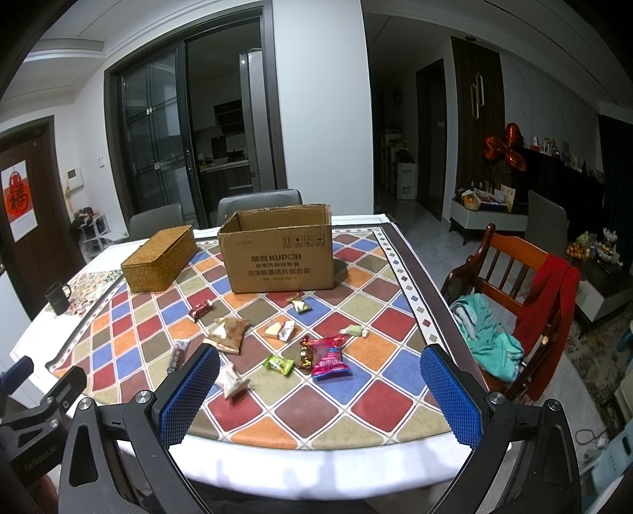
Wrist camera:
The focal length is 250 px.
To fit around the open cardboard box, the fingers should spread 0.230 m.
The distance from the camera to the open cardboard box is 0.487 m.
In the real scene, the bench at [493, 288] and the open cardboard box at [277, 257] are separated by 0.660 m, point to point.
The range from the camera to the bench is 0.636 m.
